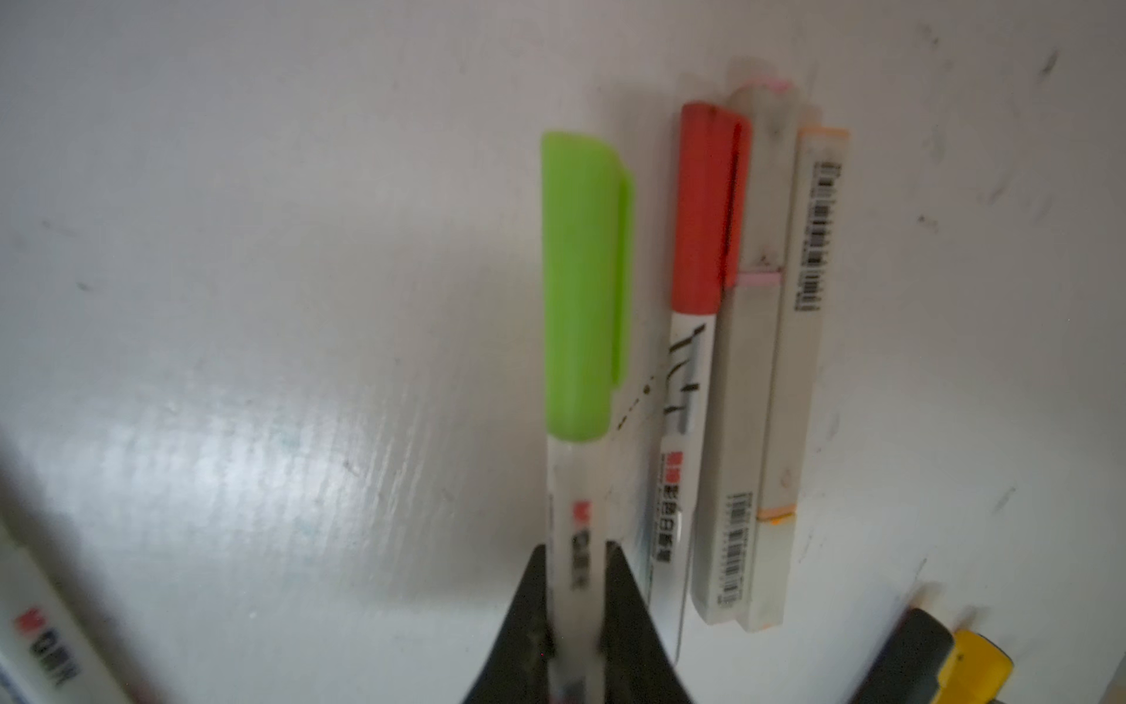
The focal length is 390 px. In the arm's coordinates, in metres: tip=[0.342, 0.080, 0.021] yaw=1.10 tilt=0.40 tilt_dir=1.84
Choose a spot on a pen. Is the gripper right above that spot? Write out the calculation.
Pen: at (713, 130)
Where the gripper would land: (563, 542)
Offset right in the image ≈ 0.029 m
Offset up in the image ≈ 0.092 m
Image right, in the arm's axes = (cos(yaw), sin(yaw)) = (cos(1.10), sin(1.10)) = (0.454, 0.891)
Image up, in the arm's axes = (-sin(yaw), cos(yaw)) = (-0.891, 0.454)
Move = offset right * image right + offset up * image up = 0.029 * (0.454, 0.891) + 0.092 * (-0.891, 0.454) = (-0.069, 0.068) m
New position = tip + move = (0.342, 0.080) + (-0.069, 0.068) = (0.273, 0.148) m
Distance to move = sqrt((-0.069)^2 + 0.068^2) = 0.097 m
Lined up (within 0.02 m)? 0.097 >= 0.02, so no
